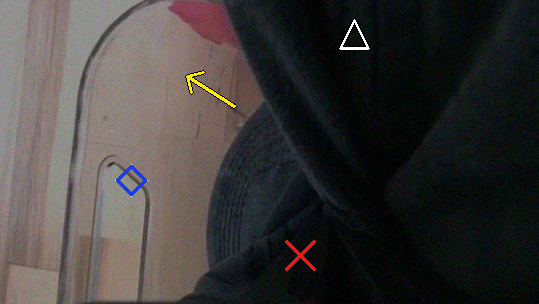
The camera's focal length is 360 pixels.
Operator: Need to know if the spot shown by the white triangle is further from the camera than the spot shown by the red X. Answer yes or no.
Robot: yes
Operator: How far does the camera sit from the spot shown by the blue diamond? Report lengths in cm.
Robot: ~21.5 cm
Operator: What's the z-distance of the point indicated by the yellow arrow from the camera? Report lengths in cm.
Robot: ~21.0 cm
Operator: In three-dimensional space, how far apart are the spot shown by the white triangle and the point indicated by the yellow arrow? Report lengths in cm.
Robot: ~13.3 cm
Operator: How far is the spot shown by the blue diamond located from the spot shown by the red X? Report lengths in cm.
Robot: ~16.5 cm
